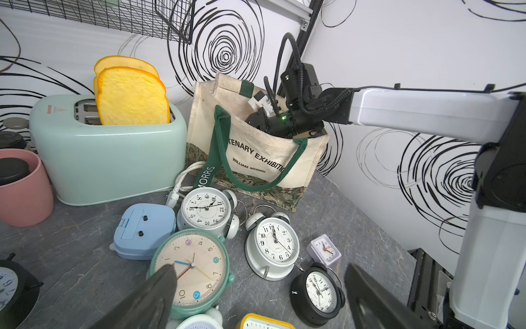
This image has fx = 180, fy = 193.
[request] Find how much the black alarm clock at pixel column 316, row 296 is above or below the end effector axis, per the wrist camera.
[reply] down: 27.6 cm
[request] Should the hand be moved left or right to match up with the black alarm clock at pixel column 316, row 296?
[reply] right
[request] left/right distance from the fingertips to the canvas bag at pixel column 262, row 165
[reply] right: 0.2 cm
[request] The black alarm clock at pixel column 316, row 296: still ahead of the fingertips after they advance 6 cm in the direction they face?
[reply] yes
[request] tcp to the canvas bag at pixel column 262, row 165 along the approach axis, how far
[reply] 29.8 cm
